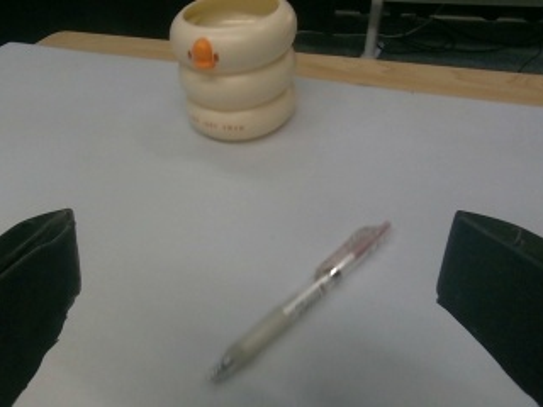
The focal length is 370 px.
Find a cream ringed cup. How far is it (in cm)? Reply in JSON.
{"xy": [235, 68], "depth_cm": 27.7}
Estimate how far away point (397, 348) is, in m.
0.194
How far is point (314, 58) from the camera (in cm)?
46.6
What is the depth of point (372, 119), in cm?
33.2
